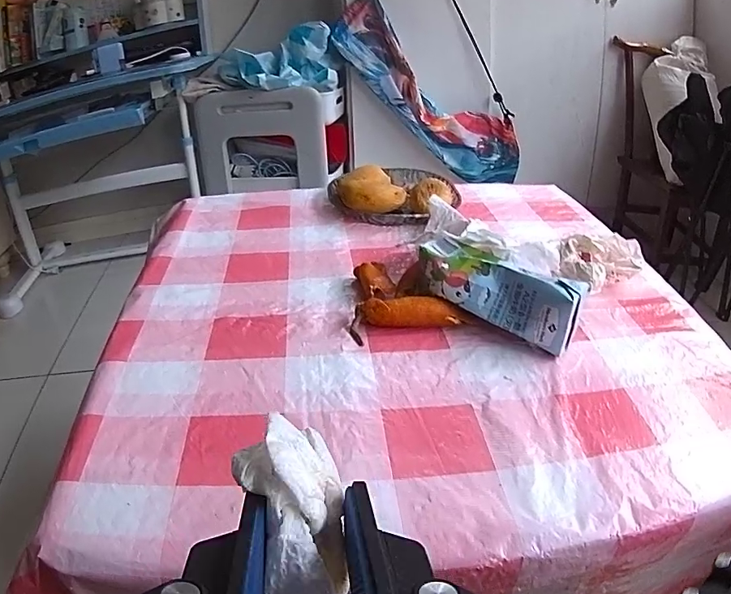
[request] Work out which of pixel (453, 118) and pixel (531, 308) is closer to the camera. Answer in a sentence.
[reply] Pixel (531, 308) sits closer.
[request] How far off is pixel (165, 307) from whoever took this picture? Tell me briefly.
[reply] About 37.4 centimetres.
[request] So is pixel (322, 335) further from the camera than 70 centimetres, would you say?
[reply] No
[request] Distance of pixel (165, 443) from the lens? Tell me briefly.
[reply] Close to 25.2 centimetres.
[request] In this image, which is closer: pixel (412, 175) or pixel (569, 145)? Tell me briefly.
[reply] Pixel (412, 175).
